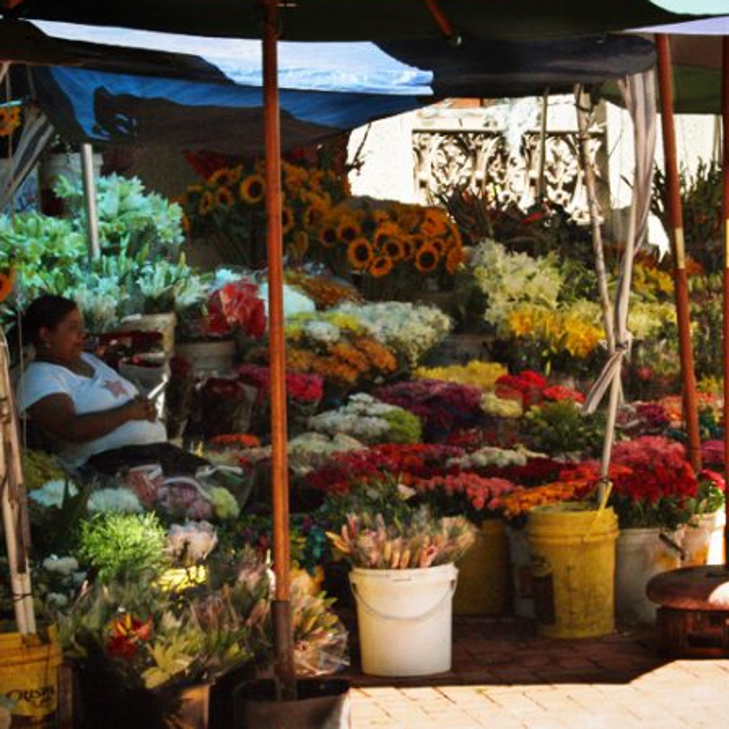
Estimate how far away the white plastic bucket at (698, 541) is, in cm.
785.2
